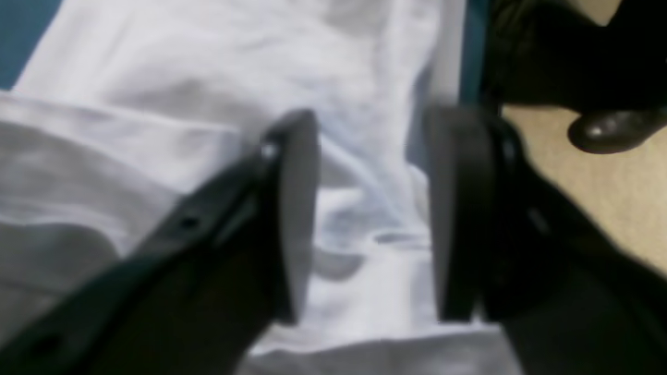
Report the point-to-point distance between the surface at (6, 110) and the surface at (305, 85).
95 mm
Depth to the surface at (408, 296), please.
177 mm
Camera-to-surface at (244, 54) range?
189 mm
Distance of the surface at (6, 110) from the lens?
167 mm
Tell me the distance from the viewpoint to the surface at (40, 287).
172 mm
